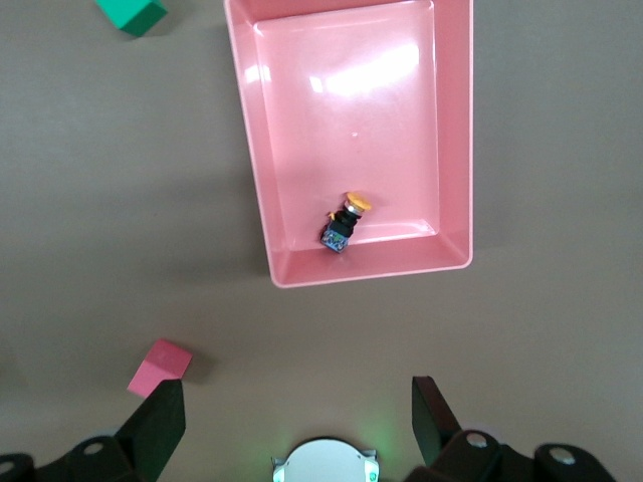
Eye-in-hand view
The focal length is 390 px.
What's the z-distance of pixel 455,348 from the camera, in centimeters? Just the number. 62
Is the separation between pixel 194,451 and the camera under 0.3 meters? no
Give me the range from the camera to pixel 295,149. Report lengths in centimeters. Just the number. 52
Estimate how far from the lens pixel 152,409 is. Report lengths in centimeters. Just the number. 12
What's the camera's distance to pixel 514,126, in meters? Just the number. 0.51
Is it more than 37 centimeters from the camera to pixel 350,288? yes
